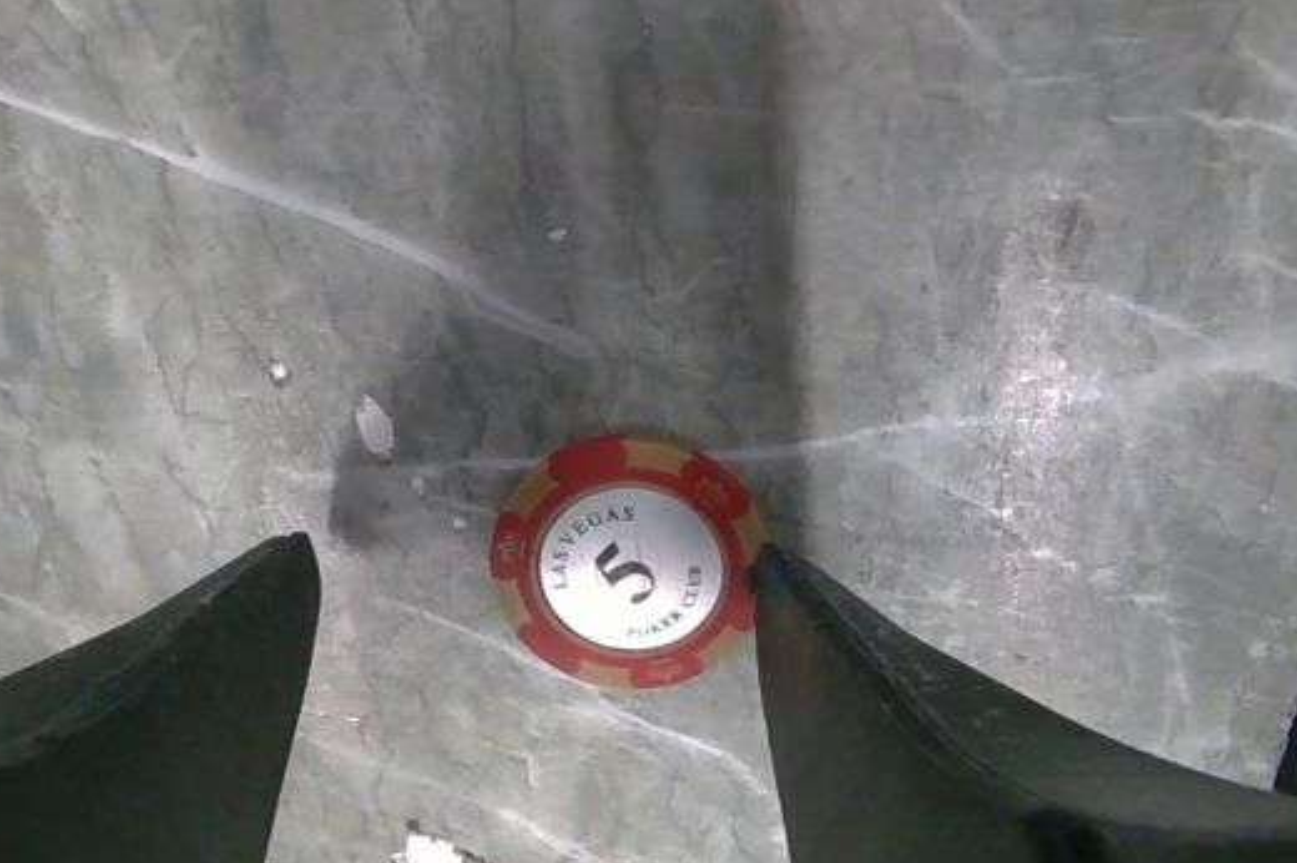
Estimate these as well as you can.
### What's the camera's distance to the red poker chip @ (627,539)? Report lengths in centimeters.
15.2 cm.

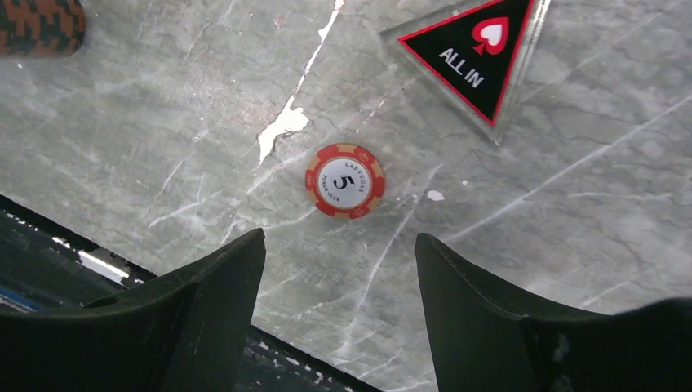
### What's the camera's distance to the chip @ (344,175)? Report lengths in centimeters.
17.6 cm.

